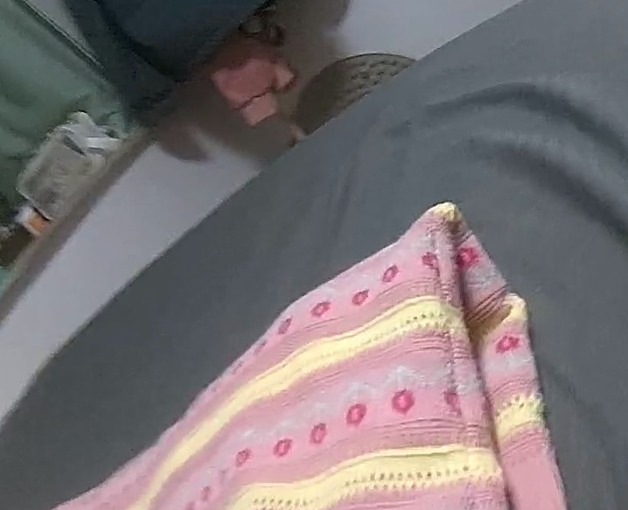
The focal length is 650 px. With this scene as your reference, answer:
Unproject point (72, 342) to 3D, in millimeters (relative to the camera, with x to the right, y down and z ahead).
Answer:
(-355, 110, 904)

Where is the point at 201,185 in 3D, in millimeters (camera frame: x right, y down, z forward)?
(-291, -186, 1671)

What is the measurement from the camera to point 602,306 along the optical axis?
18.2 cm

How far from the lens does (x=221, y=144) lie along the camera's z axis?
71.05 inches

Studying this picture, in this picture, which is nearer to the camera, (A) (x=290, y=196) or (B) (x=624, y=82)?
(B) (x=624, y=82)

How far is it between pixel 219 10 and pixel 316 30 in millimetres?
437

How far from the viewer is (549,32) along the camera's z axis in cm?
42.7

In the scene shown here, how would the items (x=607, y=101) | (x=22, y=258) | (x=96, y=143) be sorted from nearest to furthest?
(x=607, y=101), (x=22, y=258), (x=96, y=143)

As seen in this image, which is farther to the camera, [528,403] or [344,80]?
[344,80]

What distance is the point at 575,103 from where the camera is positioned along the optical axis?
0.306 meters

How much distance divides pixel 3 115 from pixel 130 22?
0.401 metres

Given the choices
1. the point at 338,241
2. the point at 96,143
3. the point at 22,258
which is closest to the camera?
the point at 338,241

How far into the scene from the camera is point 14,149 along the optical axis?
1.518 m

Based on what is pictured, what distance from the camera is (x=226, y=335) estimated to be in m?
0.414

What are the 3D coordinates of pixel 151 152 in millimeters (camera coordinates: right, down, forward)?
(-402, -262, 1575)

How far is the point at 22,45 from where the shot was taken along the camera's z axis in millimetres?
1387

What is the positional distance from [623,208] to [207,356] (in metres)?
0.276

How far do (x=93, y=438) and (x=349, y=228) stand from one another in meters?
0.267

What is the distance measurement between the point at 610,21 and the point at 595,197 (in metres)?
0.204

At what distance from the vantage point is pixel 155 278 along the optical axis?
0.730 m

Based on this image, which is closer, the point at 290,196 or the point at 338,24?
the point at 290,196

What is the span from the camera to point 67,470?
0.484 m

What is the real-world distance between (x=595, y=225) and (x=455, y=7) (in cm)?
158.0
